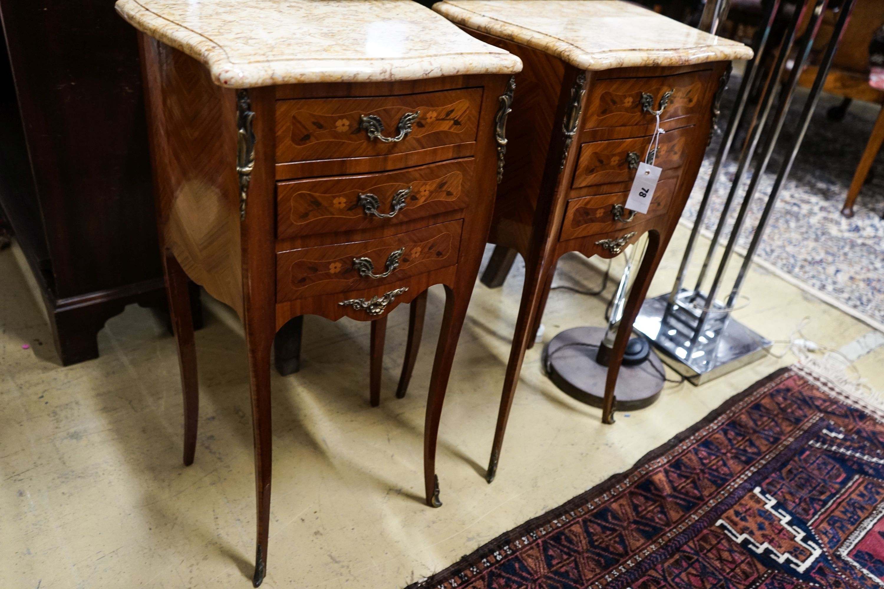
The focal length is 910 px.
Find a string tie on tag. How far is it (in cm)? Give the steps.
Location: (653, 144)
Edges: (646, 173), (659, 116)
Apparent span = √((659 - 646)² + (173 - 116)²) = 58 px
True span ≈ 8.9 cm
Depth = focal length × true span / apparent span = 910 × 8.9 / 58 = 139.6 cm
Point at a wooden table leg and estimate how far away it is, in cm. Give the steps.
Location: (519, 350)
Edges: (489, 482), (538, 256)
Apparent span = √((538 - 489)² + (482 - 256)²) = 231 px
True span ≈ 37.1 cm
Depth = focal length × true span / apparent span = 910 × 37.1 / 231 = 146.2 cm
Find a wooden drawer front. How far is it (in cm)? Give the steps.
Location: (354, 141)
Edges: (278, 134), (477, 113)
Apparent span = √((477 - 278)² + (134 - 113)²) = 200 px
True span ≈ 24.2 cm
Depth = focal length × true span / apparent span = 910 × 24.2 / 200 = 110.1 cm
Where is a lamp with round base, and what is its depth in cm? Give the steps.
Location: (591, 373)
Edges: (544, 352), (662, 386)
Apparent span = √((662 - 544)² + (386 - 352)²) = 123 px
True span ≈ 25.2 cm
Depth = focal length × true span / apparent span = 910 × 25.2 / 123 = 186.4 cm
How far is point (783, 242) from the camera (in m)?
2.59
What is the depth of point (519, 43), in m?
1.29
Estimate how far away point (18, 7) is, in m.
1.41
